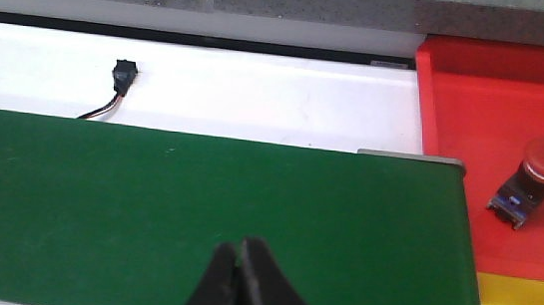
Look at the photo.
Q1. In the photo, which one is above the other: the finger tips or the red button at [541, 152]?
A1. The red button at [541, 152]

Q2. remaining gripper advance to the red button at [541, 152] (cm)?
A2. Roughly 23.9 cm

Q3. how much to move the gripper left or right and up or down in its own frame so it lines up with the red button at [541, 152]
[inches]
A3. 8.5 in to the right and 2.3 in down

